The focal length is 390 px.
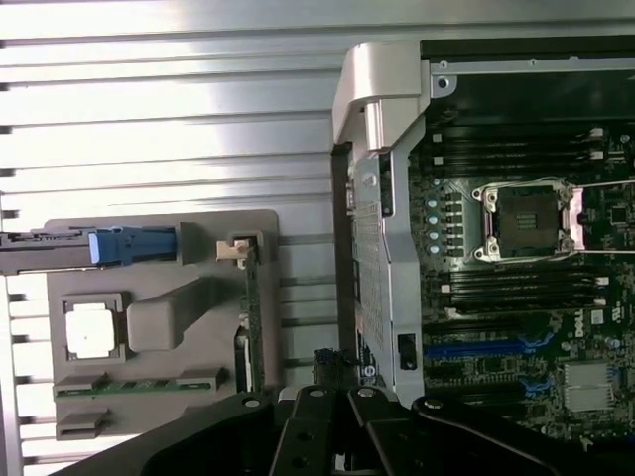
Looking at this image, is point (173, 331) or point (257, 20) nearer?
point (173, 331)

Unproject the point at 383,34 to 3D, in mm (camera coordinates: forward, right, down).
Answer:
(371, 64, -200)

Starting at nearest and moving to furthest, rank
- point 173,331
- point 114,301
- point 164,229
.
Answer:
point 173,331, point 164,229, point 114,301

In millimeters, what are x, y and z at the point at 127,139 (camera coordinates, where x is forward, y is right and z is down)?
(371, -181, -99)

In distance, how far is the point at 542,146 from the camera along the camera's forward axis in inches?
14.16

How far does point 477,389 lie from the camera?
36.6 centimetres

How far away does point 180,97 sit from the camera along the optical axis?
37.1 cm

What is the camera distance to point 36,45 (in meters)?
0.368

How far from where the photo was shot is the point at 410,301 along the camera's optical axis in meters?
0.211

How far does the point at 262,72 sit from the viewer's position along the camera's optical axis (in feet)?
1.219

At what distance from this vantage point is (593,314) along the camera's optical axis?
1.208 feet

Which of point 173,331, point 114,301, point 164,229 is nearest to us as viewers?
point 173,331

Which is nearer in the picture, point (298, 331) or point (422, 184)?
point (422, 184)

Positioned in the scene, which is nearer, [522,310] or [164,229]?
[164,229]

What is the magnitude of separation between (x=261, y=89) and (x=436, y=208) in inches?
7.86

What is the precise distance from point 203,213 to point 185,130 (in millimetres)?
82

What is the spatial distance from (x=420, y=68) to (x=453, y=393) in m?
0.293

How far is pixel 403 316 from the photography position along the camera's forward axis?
0.212 meters

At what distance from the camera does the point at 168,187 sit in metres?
0.374

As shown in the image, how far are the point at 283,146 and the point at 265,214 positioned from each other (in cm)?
6.8

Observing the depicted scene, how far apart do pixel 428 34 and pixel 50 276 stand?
0.426 m

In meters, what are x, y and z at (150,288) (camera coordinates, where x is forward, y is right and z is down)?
(0.368, -0.157, 0.043)

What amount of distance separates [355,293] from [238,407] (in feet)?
0.867
